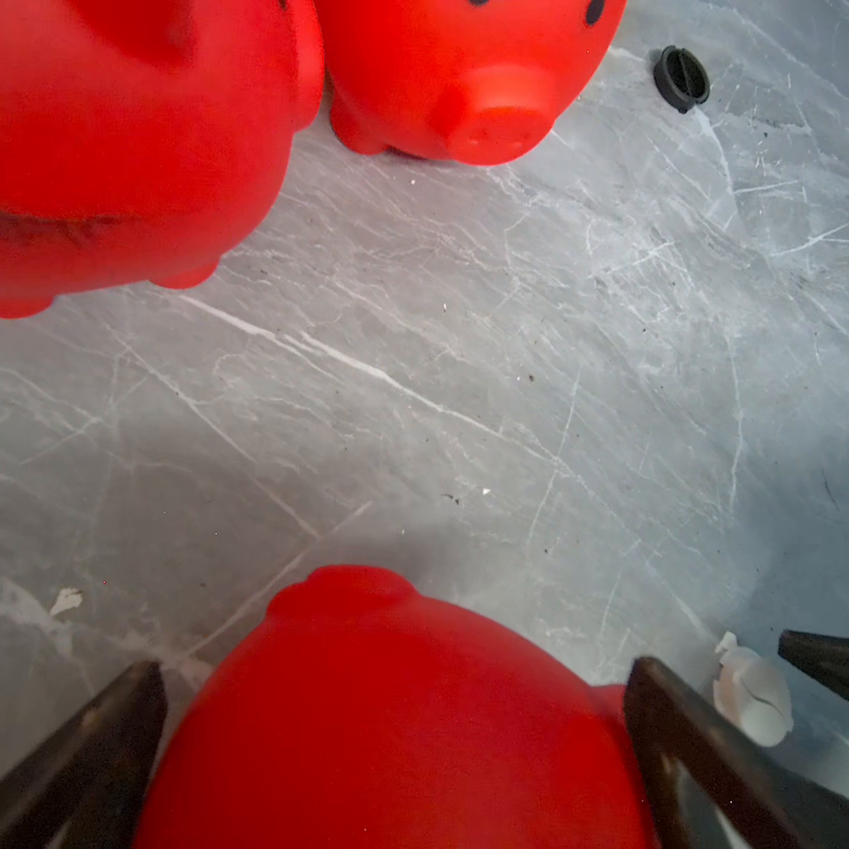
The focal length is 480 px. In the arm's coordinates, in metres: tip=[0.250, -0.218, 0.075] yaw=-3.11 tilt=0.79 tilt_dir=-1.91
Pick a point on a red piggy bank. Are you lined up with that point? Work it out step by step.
Red piggy bank: pixel (38, 148)
Where the gripper would land, going straight down: (398, 686)
Gap right in the picture ≈ -0.070 m
Gap up in the picture ≈ 0.086 m
Picture right, in the arm's axes = (cos(yaw), sin(yaw)) = (cos(-3.11), sin(-3.11)) = (-1.000, -0.032)
Picture up, in the arm's axes = (-sin(yaw), cos(yaw)) = (0.032, -1.000)
Move = gap right · picture right + gap up · picture up = -0.070 · (-1.000, -0.032) + 0.086 · (0.032, -1.000) = (0.073, -0.084) m
New position = tip + move = (0.250, -0.218) + (0.073, -0.084) = (0.323, -0.302) m
Distance to move = √(0.073² + (-0.084)²) = 0.111 m
Lined up (within 0.02 m)? 0.111 ≥ 0.02, so no
